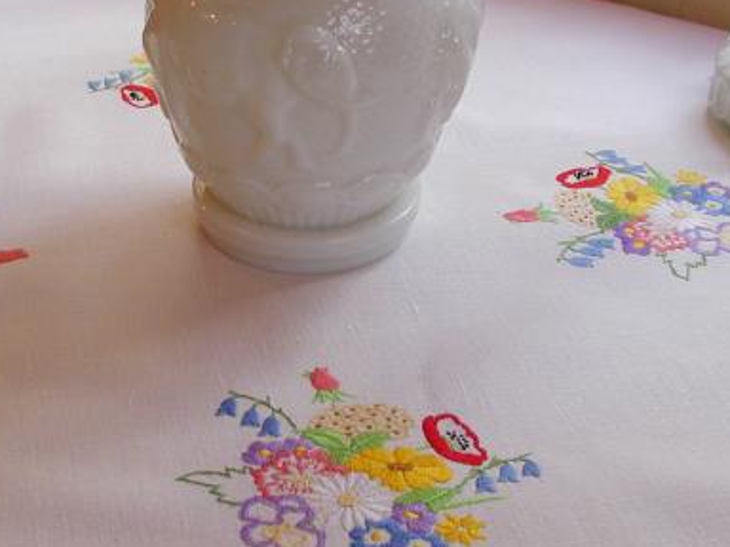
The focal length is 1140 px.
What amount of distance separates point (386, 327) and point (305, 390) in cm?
8

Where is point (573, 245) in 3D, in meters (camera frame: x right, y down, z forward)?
(0.15, -0.02, 0.82)

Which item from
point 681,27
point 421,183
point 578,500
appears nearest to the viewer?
point 578,500

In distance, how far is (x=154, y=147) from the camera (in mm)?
915

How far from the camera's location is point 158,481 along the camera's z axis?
0.59 metres

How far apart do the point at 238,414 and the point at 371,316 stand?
0.43ft

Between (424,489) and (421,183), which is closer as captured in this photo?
(424,489)

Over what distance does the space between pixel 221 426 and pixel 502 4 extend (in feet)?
2.48

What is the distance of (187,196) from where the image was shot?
0.85 m

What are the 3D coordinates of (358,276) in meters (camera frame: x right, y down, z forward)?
(0.00, 0.00, 0.77)

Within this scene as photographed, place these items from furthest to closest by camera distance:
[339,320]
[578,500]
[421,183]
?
[421,183] → [339,320] → [578,500]

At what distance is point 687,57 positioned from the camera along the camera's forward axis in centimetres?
113

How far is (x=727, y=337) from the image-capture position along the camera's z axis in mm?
726

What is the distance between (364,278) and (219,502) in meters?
0.24

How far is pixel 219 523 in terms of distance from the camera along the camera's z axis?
0.57 meters

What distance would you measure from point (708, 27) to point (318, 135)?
0.67m

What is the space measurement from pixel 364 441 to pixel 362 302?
0.14m

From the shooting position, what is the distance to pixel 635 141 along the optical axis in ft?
3.17

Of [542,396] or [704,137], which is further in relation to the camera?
[704,137]

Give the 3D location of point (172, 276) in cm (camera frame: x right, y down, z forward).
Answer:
(-13, 0, 76)

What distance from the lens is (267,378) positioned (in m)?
0.67

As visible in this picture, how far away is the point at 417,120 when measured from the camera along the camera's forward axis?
2.34 feet

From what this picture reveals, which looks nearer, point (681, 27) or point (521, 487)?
point (521, 487)
